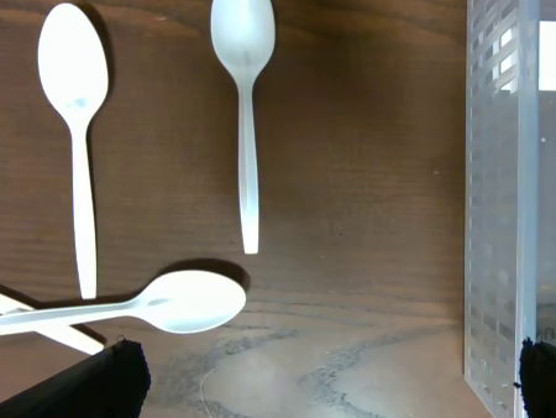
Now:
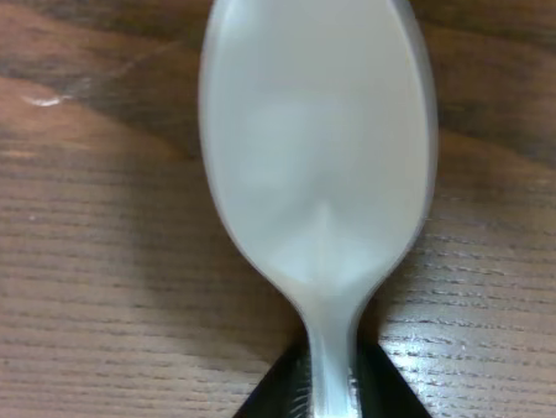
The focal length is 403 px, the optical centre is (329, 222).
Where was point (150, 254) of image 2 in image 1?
[189, 70]
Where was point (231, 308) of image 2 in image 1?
[217, 91]
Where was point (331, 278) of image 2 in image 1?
[253, 68]
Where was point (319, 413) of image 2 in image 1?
[251, 127]
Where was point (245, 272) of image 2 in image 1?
[223, 76]
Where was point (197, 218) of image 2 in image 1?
[207, 56]
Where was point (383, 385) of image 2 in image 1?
on the gripper
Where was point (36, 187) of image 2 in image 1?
[152, 46]
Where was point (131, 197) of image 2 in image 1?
[185, 49]
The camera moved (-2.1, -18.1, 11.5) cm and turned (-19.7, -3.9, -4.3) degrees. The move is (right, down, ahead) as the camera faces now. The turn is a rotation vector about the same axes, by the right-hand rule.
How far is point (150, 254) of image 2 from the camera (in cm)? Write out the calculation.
Same point in image 1: (189, 70)
Lens distortion: small
Without the rotation = (189, 70) rotated by (19.7, 3.9, 4.3) degrees = (211, -126)
Disparity in y = -126 - 254 = -380 px
Pixels from centre = -126 - 222 = -348 px
Depth = (focal length * move down - pixels from centre * move ahead) / disparity = (403 * (-18.1) - (-348) * 11.5) / (-380) = (-7294.3 - (-4002)) / (-380) = -3292.3 / (-380) = 8.7 cm
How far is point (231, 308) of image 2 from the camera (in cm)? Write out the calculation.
Same point in image 1: (217, 91)
Lens distortion: small
Without the rotation = (217, 91) rotated by (19.7, 3.9, 4.3) degrees = (244, -94)
Disparity in y = -94 - 308 = -402 px
Pixels from centre = -94 - 222 = -316 px
Depth = (focal length * move down - pixels from centre * move ahead) / disparity = (403 * (-18.1) - (-316) * 11.5) / (-402) = (-7294.3 - (-3634)) / (-402) = -3660.3 / (-402) = 9.1 cm
